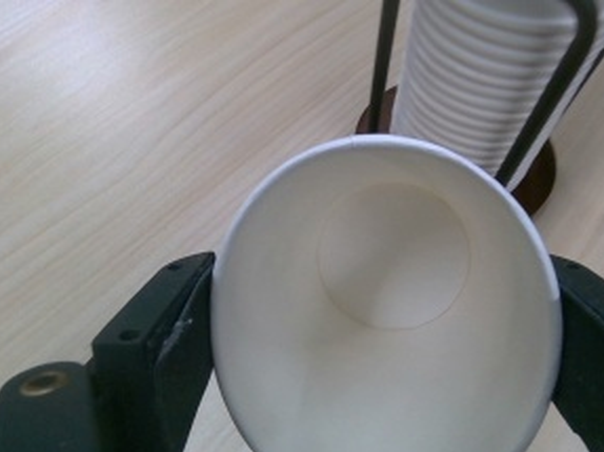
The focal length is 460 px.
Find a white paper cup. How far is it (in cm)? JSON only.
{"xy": [388, 295], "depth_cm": 12.3}
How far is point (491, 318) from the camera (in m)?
0.099
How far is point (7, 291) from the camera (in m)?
0.209
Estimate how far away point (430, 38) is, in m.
0.164
